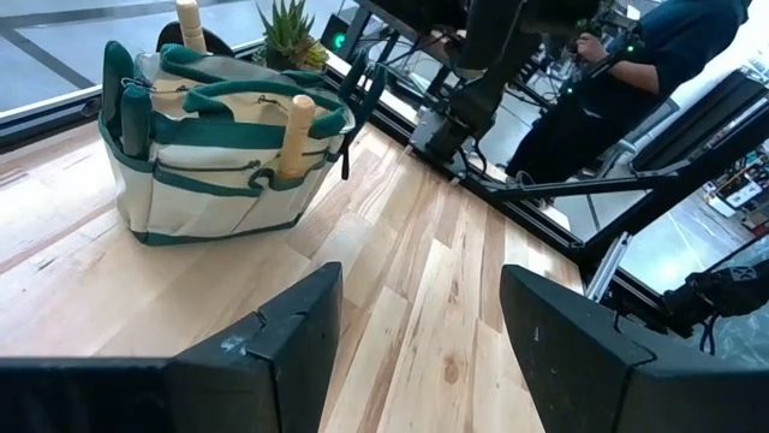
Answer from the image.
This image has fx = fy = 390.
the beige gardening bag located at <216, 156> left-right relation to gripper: left
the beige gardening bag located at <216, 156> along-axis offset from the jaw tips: 20 centimetres
